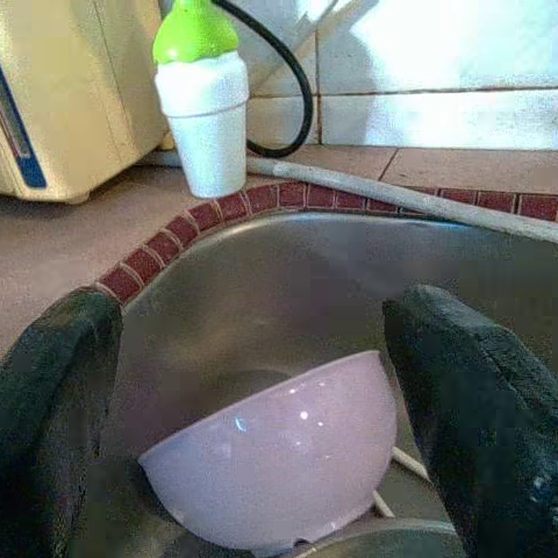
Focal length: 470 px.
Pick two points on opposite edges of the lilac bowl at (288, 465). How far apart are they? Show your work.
Actual size ≈ 11.9 cm
Endpoints: (174, 518), (395, 417)
Size in the image = √((395 − 174)² + (518 − 417)²) = 243 px
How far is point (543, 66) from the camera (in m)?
0.261
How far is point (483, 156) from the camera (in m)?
0.283
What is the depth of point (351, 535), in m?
0.193
